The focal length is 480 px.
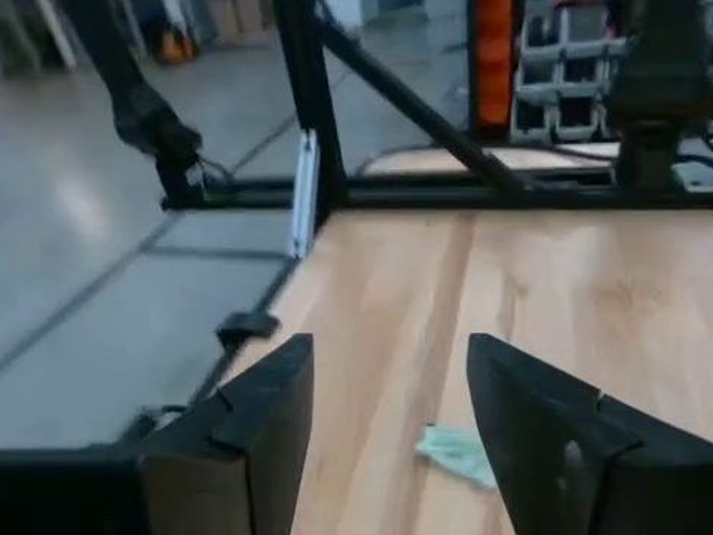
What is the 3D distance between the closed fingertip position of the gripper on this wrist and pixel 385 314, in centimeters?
34.0

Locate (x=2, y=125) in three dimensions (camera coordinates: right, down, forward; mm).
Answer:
(-3666, -1467, 4842)

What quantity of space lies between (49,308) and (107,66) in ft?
6.055

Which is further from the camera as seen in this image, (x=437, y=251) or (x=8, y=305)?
(x=8, y=305)

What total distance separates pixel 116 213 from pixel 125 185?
0.464 m

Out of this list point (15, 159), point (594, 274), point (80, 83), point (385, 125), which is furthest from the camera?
point (80, 83)

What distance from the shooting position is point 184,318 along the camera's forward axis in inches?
73.98

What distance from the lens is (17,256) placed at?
2.550 metres

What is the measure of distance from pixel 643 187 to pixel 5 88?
622.7 cm

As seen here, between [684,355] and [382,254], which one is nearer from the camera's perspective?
[684,355]

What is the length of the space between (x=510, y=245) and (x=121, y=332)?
1754 mm

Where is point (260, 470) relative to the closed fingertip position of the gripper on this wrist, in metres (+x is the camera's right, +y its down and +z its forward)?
(-0.020, 0.008, -0.046)

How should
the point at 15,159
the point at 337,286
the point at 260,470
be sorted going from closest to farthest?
the point at 260,470 → the point at 337,286 → the point at 15,159

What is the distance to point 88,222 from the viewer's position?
2.797 meters

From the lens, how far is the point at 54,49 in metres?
4.972

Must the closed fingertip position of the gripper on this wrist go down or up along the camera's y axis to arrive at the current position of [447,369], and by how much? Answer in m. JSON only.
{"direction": "down", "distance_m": 0.061}

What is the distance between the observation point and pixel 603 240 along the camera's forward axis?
0.489 metres

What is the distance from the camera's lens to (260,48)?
17.558 feet

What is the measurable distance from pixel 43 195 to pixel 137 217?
1.098 m

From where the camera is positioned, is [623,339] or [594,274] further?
[594,274]

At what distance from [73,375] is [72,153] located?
2.896 metres

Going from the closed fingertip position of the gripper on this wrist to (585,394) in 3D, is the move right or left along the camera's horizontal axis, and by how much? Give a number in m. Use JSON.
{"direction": "right", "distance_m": 0.028}

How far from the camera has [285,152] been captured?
3.036 metres

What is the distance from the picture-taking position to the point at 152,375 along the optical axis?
5.340 ft

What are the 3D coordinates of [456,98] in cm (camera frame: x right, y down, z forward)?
(52.8, -88.9, 255.7)

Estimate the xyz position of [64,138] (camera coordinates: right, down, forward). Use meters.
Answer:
(-2.600, -1.144, 4.193)

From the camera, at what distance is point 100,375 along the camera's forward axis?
1.661 m
